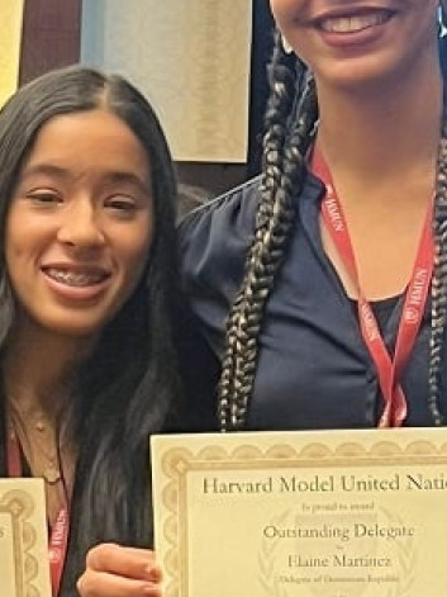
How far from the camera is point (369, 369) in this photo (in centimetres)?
152

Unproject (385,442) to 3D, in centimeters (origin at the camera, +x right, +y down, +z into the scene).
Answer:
(14, 13, 152)

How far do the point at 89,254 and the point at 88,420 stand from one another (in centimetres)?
17

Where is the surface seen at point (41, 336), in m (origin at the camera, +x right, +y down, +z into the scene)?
(-0.18, 0.04, 1.76)

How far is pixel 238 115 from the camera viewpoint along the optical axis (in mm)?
7405

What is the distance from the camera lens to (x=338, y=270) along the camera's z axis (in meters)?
1.58

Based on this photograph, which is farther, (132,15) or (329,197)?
(132,15)

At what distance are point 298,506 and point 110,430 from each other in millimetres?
238

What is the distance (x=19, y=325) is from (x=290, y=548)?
0.38m

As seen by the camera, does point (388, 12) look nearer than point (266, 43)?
Yes

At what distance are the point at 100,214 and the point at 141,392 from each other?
0.58 feet

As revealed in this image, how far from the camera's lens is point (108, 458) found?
169cm

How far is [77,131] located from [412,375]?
431 mm

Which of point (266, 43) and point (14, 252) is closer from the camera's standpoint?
point (14, 252)

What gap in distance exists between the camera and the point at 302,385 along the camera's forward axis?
1.54 metres

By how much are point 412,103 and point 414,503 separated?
0.36 meters

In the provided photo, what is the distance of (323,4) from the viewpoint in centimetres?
155

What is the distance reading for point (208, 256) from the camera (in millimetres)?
1681

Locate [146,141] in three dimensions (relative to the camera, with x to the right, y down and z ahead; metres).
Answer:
(-0.08, -0.16, 1.75)

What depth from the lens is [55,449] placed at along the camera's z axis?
5.71 ft

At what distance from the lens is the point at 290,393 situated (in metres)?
1.55
